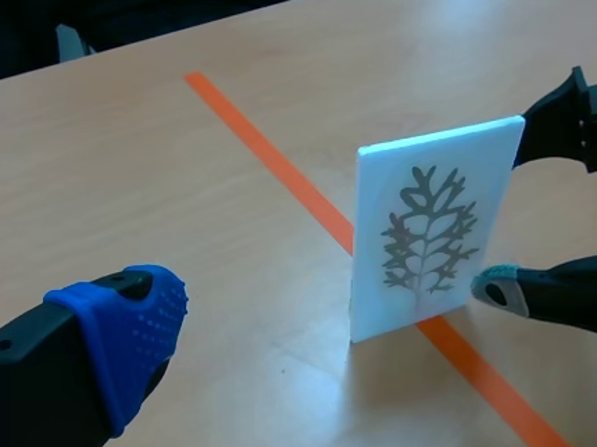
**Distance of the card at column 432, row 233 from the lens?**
11.5 in.

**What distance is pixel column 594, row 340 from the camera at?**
12.9 in.

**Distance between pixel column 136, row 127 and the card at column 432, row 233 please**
12.4 in.

